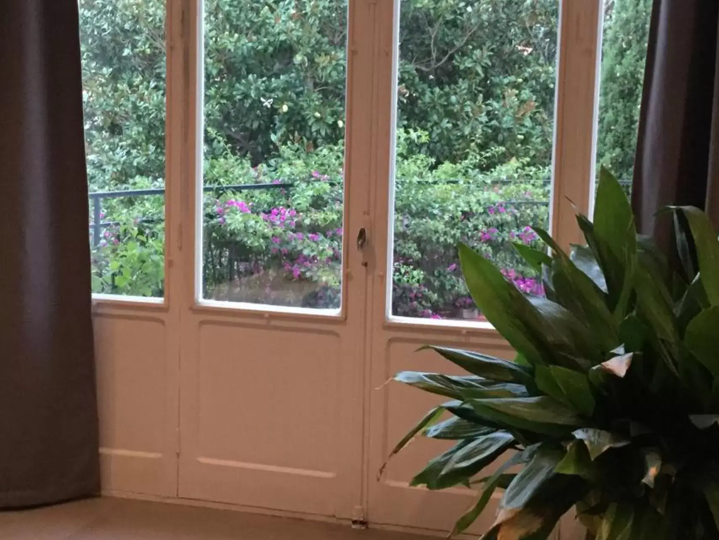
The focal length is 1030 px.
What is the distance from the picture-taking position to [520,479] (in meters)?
2.04

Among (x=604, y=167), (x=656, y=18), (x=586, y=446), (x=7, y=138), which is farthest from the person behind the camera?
(x=7, y=138)

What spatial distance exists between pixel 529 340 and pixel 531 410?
0.66 ft

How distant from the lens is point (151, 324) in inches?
139

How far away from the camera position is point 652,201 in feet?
9.21

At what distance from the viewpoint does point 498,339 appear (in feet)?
10.5

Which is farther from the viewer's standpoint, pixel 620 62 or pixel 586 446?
pixel 620 62

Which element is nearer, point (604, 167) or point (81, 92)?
point (604, 167)

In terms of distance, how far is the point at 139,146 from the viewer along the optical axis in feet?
11.4

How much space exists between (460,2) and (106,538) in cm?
198

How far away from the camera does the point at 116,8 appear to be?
3.42 metres

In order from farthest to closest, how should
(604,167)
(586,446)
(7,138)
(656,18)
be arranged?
(7,138) → (656,18) → (604,167) → (586,446)

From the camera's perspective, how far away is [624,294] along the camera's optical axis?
6.96ft

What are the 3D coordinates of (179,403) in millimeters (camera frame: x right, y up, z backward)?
(-610, -451, -3525)

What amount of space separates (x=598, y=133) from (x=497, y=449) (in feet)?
4.10

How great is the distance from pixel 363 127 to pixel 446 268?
52cm

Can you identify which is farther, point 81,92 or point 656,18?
point 81,92

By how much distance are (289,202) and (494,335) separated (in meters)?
0.79

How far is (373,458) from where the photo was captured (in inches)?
132

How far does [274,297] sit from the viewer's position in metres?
3.43

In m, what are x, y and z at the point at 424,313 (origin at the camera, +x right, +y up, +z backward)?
(0.21, -0.14, -3.29)

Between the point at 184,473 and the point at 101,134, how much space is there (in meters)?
1.18

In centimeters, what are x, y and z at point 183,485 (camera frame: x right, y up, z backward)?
(-60, -73, -355)
